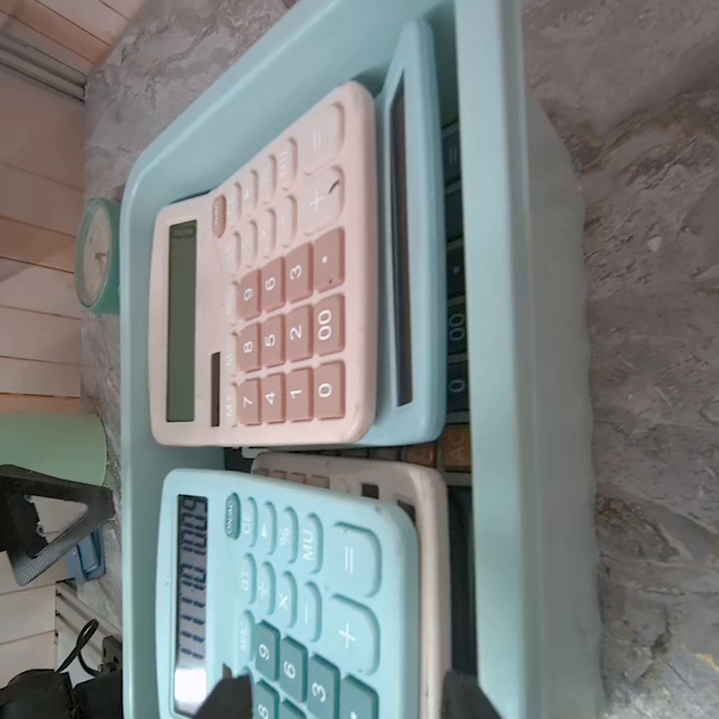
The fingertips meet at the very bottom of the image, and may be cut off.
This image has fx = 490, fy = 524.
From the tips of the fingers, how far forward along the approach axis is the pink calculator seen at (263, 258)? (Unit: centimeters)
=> Looks like 15.3 cm.
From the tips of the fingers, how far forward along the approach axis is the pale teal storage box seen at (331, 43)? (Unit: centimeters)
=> Looks like 14.9 cm.
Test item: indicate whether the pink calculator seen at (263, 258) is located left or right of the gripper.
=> The answer is left.
